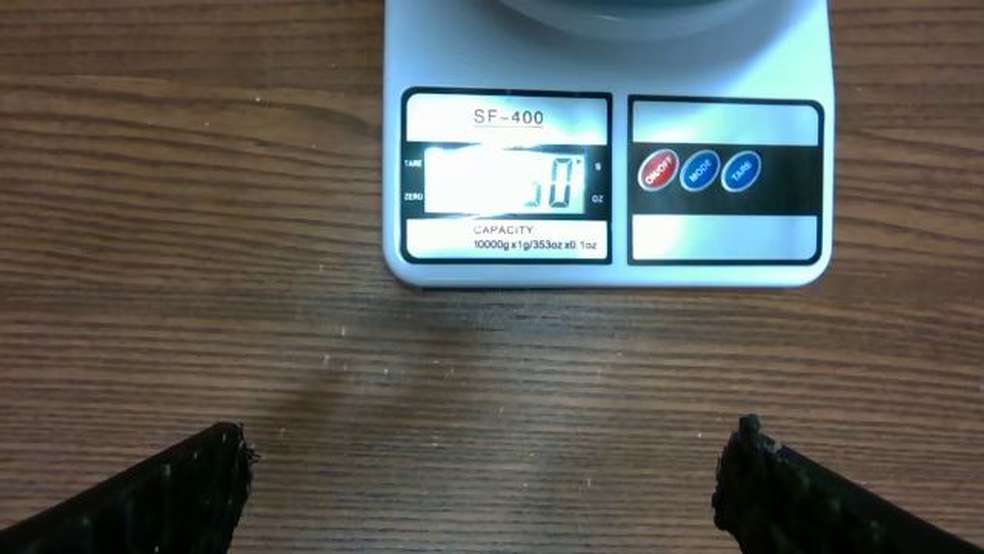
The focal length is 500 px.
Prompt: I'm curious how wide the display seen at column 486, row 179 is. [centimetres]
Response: 2.0 centimetres

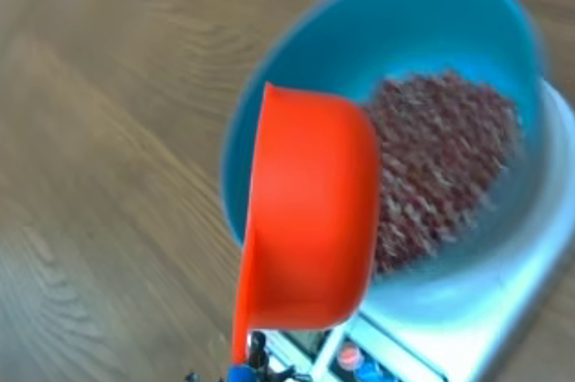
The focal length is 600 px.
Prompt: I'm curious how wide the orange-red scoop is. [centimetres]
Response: 2.9 centimetres

